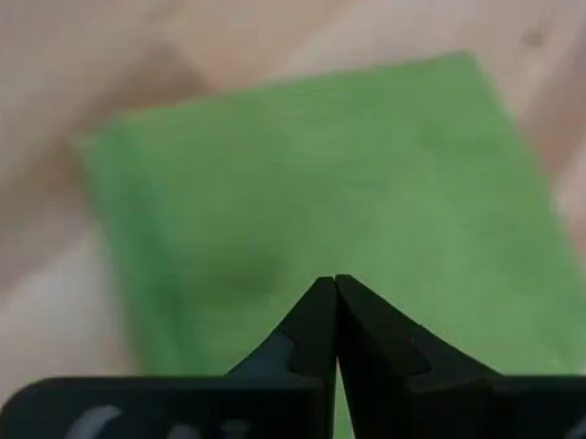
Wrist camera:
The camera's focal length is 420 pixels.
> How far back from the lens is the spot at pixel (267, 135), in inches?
5.9
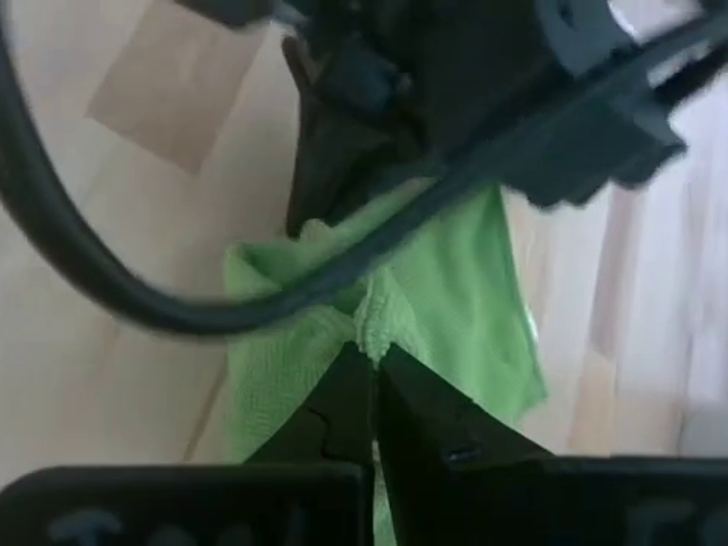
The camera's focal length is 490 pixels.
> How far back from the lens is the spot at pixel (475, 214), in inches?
10.4
